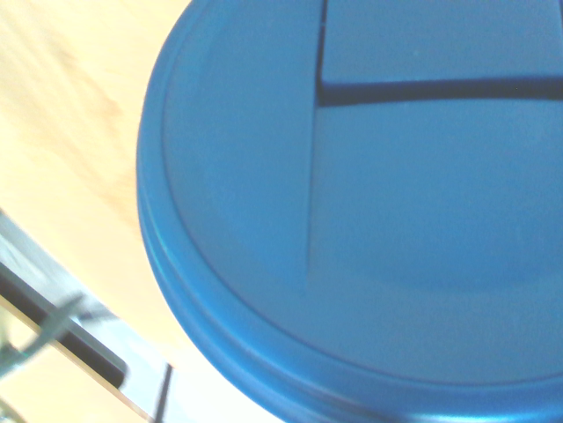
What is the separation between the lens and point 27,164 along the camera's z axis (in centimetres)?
35.2

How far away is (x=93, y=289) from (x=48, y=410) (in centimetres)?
26.3

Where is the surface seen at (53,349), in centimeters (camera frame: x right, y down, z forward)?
(-22.8, 14.2, 53.6)

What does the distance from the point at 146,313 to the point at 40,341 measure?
17.6 centimetres

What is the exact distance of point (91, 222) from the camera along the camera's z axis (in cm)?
36.4

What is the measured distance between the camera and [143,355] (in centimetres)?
139.9

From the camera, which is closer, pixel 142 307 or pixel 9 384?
pixel 142 307

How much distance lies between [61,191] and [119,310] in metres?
0.09

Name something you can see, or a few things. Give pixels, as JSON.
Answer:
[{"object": "blue lid", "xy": [352, 221]}]

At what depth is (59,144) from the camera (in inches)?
13.82

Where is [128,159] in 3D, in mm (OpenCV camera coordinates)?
(-103, -32, 359)

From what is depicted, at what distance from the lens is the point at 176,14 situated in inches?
13.39

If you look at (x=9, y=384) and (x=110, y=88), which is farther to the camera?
(x=9, y=384)

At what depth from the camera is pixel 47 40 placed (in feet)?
1.10

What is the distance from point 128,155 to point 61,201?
2.15 inches

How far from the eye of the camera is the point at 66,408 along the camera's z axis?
557mm

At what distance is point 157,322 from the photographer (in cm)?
38.4
